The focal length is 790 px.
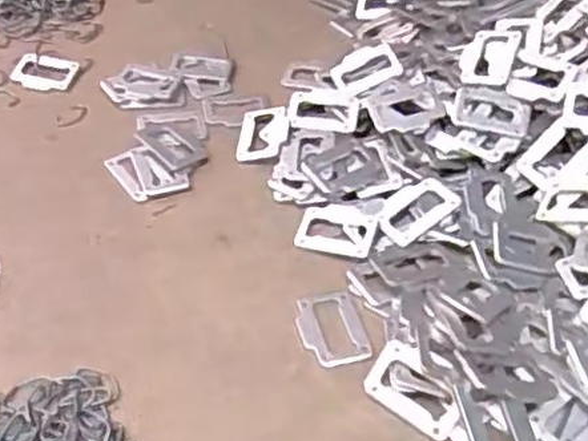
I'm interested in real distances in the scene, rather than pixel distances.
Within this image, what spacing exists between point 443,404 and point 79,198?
272 mm

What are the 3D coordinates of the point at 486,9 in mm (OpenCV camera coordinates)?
(151, -166, 622)

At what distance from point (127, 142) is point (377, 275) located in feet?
0.695

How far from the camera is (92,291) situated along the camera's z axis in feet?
1.603

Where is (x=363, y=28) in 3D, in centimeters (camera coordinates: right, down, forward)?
(6.3, -17.2, 70.3)

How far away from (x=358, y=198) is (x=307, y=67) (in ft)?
0.542

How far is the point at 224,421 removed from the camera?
43.0 cm

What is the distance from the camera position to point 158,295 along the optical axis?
48.8cm

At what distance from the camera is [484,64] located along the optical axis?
58.5 centimetres

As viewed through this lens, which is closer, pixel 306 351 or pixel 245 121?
pixel 306 351

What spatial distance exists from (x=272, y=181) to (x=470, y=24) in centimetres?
20.6

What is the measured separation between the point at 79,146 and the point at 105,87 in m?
0.070

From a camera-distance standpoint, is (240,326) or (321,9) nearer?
(240,326)

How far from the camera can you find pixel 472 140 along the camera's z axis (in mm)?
558

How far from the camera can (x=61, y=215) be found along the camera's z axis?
0.518 meters

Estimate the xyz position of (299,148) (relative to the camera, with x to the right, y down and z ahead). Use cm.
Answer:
(0.4, -5.3, 57.3)

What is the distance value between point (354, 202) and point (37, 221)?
21.3 cm

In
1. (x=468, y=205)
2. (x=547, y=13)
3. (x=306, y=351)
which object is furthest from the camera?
(x=547, y=13)

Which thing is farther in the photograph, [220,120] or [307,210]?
[220,120]

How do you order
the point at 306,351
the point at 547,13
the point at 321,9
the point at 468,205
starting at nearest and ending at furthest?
1. the point at 306,351
2. the point at 468,205
3. the point at 547,13
4. the point at 321,9

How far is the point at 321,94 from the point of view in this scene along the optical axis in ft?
1.981

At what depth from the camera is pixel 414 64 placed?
622mm

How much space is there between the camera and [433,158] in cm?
56.0
